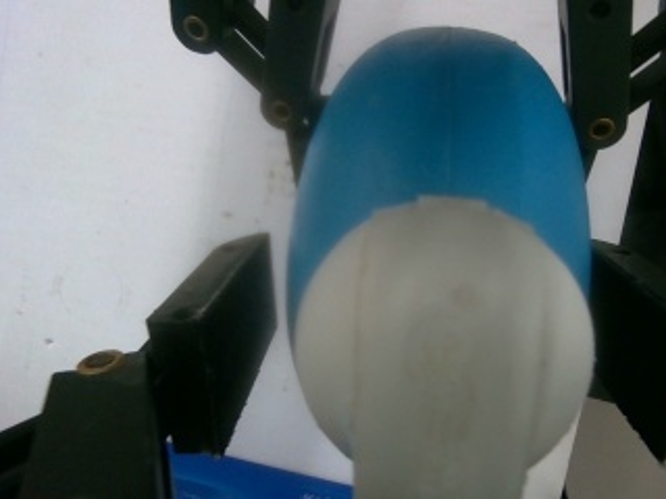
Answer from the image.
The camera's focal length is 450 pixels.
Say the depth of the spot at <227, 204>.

0.347 m.

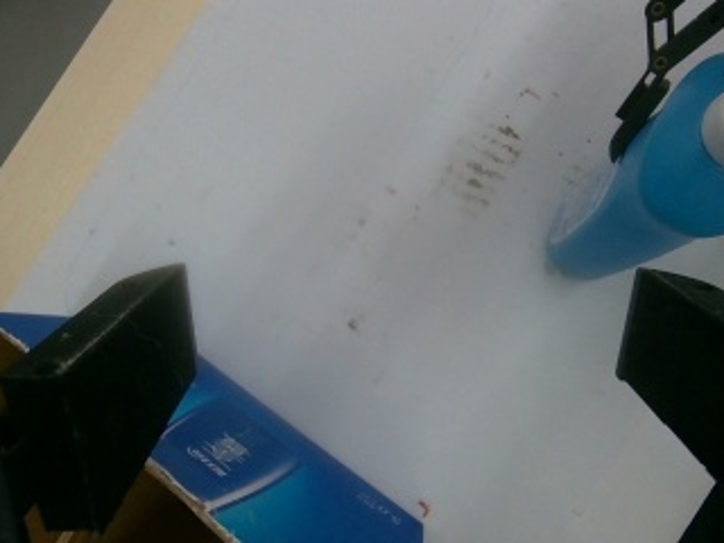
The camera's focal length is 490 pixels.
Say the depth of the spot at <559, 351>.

0.340 m.

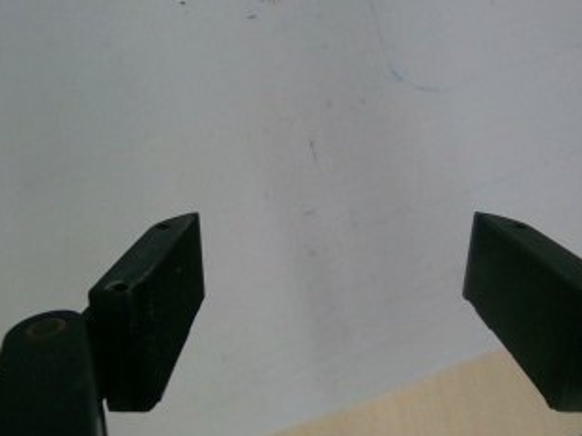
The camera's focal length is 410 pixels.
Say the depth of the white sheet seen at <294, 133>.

0.261 m.

